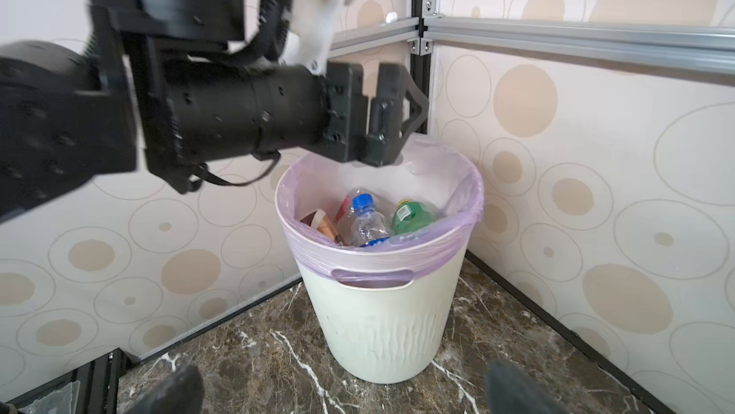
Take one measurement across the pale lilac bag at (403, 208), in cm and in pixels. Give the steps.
Actual span ~ 22.6 cm
Edges: (284, 231), (483, 194)
Apparent span = sqrt((483 - 284)**2 + (231 - 194)**2) = 202 px
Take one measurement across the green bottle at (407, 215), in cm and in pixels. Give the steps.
Actual span ~ 4.9 cm
Edges: (393, 219), (428, 210)
Apparent span = sqrt((428 - 393)**2 + (219 - 210)**2) = 36 px
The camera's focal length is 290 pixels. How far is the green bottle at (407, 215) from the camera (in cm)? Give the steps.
Depth = focal length * actual span / apparent span = 290 * 4.9 / 36 = 39.5 cm
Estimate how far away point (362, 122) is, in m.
0.22
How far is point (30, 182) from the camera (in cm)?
12.4
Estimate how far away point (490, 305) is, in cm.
56.3
